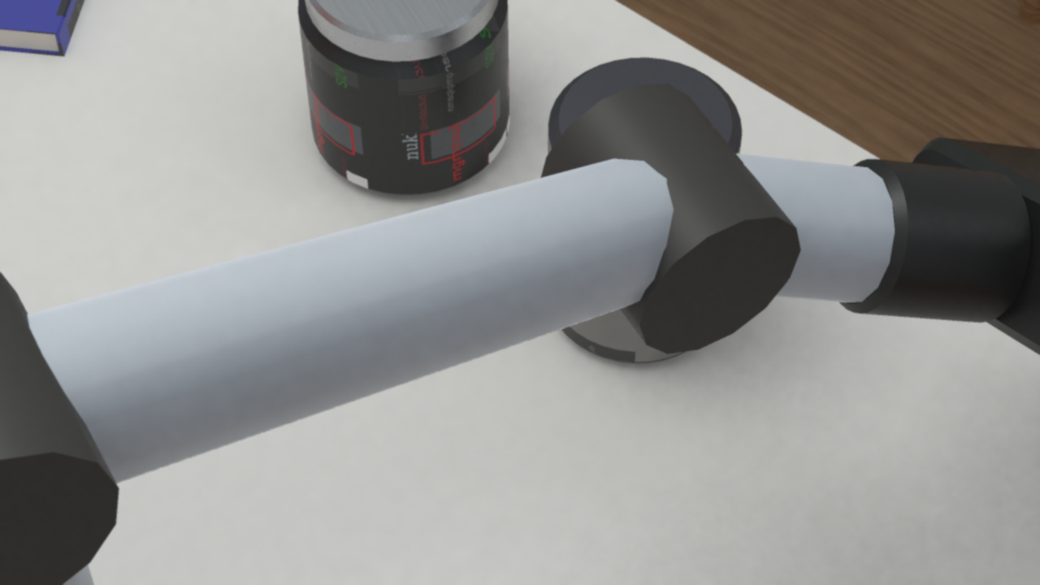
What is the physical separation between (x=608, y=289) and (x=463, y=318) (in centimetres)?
6.6

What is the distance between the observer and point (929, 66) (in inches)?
79.67

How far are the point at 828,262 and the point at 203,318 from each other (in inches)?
9.54

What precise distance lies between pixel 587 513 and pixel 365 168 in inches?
7.36

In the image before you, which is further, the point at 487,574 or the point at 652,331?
the point at 487,574

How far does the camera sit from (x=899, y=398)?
895 millimetres

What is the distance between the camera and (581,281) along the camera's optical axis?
0.636 metres

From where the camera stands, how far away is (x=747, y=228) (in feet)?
2.193

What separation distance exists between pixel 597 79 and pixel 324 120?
0.473 feet

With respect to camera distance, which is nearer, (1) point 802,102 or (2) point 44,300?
(2) point 44,300

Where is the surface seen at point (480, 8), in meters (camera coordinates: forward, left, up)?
(0.897, 0.016, 0.115)

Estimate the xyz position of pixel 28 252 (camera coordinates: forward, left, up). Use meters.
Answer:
(0.944, 0.210, 0.017)

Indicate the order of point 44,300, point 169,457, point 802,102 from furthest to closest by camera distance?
1. point 802,102
2. point 44,300
3. point 169,457

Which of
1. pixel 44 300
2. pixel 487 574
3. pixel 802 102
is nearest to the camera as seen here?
pixel 487 574

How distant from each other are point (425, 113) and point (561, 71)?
11.2cm

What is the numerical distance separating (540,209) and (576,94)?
0.731 ft

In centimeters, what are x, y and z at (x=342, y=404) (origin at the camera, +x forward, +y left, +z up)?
(58.3, 4.7, -2.9)

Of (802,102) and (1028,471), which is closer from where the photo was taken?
(1028,471)

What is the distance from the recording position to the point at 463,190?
96.4 centimetres

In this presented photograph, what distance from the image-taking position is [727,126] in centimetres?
83.9

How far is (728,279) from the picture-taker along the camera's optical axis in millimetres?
684

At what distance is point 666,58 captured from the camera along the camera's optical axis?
1.012 metres

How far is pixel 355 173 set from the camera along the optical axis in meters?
0.953
